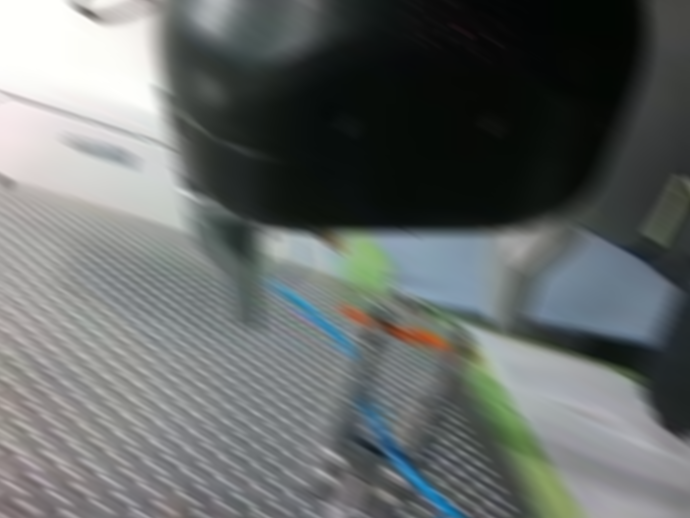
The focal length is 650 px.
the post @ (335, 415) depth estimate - 0.19 m
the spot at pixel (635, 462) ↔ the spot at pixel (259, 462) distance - 0.39 m
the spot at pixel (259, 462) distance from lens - 0.38 m
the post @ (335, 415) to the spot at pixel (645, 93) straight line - 1.33 m
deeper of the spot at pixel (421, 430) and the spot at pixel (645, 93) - the spot at pixel (645, 93)
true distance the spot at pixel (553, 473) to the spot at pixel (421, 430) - 0.36 m
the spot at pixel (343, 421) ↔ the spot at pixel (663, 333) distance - 0.79 m
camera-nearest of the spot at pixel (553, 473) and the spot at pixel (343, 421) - the spot at pixel (343, 421)
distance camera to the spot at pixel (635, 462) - 0.61 m
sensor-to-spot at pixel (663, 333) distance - 0.86 m
